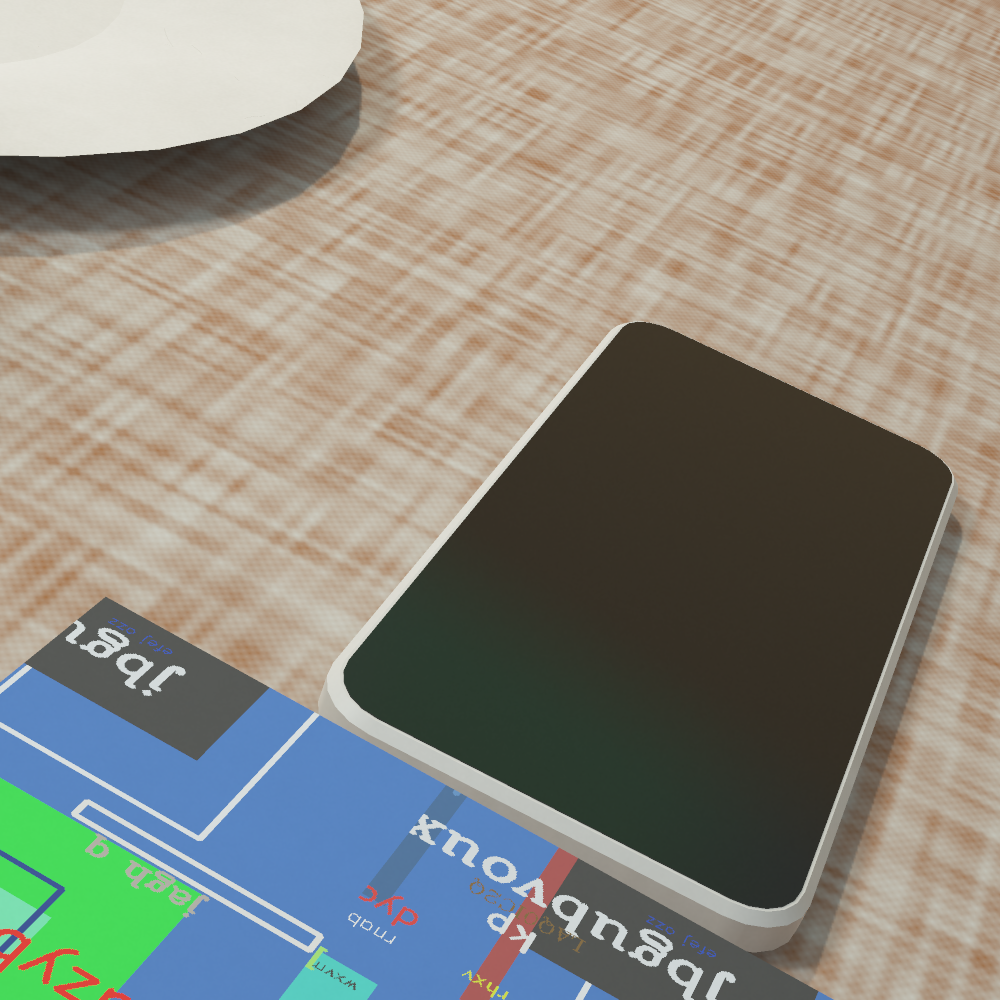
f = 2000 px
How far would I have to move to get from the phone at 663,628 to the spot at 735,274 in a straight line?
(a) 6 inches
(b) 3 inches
(a)

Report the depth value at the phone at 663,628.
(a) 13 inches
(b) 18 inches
(a)

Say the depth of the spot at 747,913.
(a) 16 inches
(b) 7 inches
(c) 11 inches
(c)

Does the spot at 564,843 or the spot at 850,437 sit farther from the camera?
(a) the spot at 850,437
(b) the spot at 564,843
(a)

